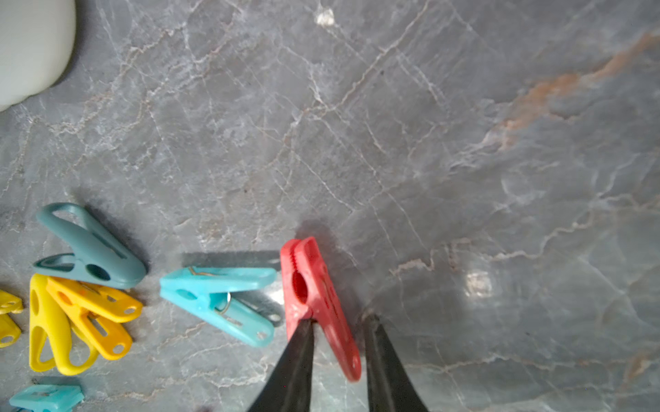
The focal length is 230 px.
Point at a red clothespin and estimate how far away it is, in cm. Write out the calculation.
Position in the image: (310, 296)
Endpoints: (286, 324), (340, 304)
Size in pixels = √((340 - 286)² + (324 - 304)²) = 58 px
Physical size ≈ 2.2 cm
Depth = focal length · physical size / size in pixels = 230 · 2.2 / 58 = 8.7 cm
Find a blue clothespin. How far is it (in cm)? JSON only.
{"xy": [101, 262], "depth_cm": 11.1}
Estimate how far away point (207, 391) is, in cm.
12.4
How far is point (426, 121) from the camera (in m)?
0.078
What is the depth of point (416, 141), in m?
0.080
